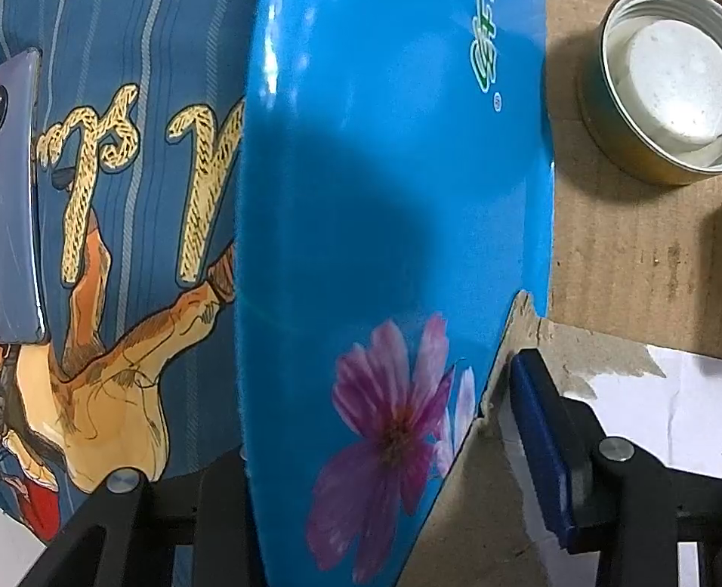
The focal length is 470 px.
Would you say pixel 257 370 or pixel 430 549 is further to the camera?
pixel 430 549

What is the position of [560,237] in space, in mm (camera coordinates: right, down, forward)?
(63, -17, 136)

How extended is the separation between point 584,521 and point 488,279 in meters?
0.057

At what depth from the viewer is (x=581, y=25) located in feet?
0.409

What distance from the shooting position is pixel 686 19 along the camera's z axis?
9.9 centimetres

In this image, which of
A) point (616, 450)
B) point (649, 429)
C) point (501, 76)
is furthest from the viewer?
point (649, 429)

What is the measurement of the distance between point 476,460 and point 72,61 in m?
0.224

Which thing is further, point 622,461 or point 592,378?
point 592,378

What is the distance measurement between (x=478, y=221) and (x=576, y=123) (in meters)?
0.071

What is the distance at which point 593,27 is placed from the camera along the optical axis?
0.124 m

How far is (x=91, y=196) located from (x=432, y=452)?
162 millimetres

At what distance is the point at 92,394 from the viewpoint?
0.173 m

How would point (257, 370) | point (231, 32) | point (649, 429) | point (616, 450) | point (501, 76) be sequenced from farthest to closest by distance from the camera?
point (231, 32), point (649, 429), point (501, 76), point (616, 450), point (257, 370)

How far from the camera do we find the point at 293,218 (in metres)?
0.050

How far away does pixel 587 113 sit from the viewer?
4.89 inches

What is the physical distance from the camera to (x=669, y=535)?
0.165 feet

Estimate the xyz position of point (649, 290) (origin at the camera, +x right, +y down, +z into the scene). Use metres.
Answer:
(0.094, 0.001, 0.131)

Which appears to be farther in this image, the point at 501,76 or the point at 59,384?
the point at 59,384

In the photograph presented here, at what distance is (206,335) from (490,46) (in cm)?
13.3

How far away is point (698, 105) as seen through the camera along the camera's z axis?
10.1cm

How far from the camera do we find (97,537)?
60 mm

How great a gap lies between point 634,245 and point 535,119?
53mm

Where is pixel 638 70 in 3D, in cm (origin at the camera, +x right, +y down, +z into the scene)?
(7.9, -6.3, 10.4)
